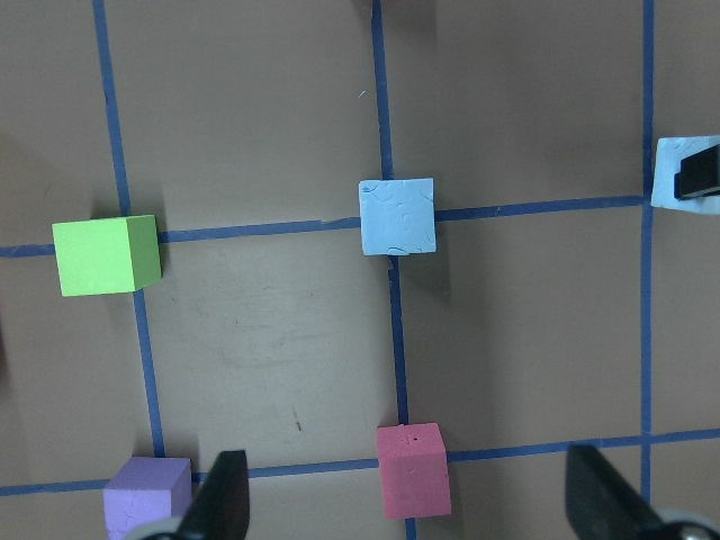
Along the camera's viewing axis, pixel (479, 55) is 460 millimetres out.
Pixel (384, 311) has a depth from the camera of 491 millimetres.
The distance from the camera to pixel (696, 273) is 492 millimetres.
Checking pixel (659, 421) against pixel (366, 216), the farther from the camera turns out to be pixel (659, 421).
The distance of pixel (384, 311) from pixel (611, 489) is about 374 millimetres.
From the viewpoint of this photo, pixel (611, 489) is 119 millimetres away.
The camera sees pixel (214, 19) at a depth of 451 millimetres.
